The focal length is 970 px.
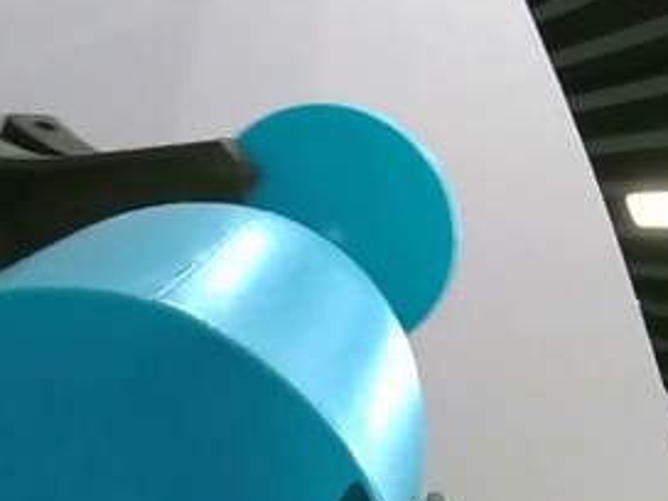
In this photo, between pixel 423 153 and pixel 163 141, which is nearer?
pixel 423 153

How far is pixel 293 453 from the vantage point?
0.12 meters

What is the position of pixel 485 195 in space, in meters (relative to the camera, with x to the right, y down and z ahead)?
(0.137, -0.048, 0.873)

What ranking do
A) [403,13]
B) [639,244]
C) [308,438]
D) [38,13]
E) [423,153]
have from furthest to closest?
[639,244]
[403,13]
[38,13]
[423,153]
[308,438]

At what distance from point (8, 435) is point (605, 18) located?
2715 millimetres

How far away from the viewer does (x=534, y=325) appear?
88.8 centimetres

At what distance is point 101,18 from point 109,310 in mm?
725

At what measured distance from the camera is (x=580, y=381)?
902mm

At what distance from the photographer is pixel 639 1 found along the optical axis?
98.05 inches

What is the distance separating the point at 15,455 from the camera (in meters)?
0.13

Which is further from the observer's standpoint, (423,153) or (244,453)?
(423,153)

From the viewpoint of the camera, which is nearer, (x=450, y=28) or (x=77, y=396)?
(x=77, y=396)

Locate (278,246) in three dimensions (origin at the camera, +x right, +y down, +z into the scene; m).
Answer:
(-0.009, 0.000, 0.161)

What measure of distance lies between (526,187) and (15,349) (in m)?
0.79

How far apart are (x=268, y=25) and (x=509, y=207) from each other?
0.856ft

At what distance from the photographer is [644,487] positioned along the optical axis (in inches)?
36.41

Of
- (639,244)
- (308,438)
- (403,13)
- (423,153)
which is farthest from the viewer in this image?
(639,244)

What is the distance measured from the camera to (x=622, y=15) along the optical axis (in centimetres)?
258.0

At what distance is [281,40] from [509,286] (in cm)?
29.3

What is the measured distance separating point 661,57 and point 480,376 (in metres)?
1.87

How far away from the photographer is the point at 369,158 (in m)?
0.26

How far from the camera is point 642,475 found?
923 mm

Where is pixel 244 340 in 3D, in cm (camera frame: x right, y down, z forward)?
(-1.1, 1.1, 12.3)
